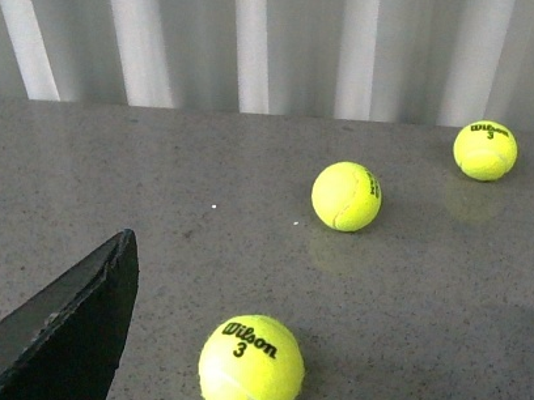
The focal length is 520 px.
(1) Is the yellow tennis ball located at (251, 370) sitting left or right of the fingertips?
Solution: left
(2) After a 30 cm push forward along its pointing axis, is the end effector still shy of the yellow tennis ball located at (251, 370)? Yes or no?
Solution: no
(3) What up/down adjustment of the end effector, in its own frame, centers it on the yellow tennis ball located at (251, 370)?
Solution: 21.4 cm down
